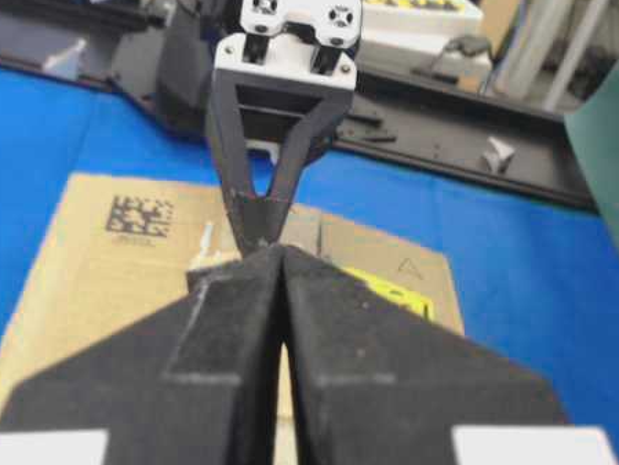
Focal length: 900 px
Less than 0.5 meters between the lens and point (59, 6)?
No.
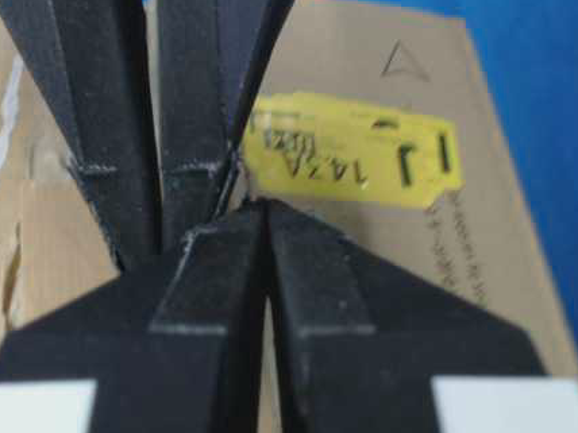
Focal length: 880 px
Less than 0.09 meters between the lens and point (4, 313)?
No.
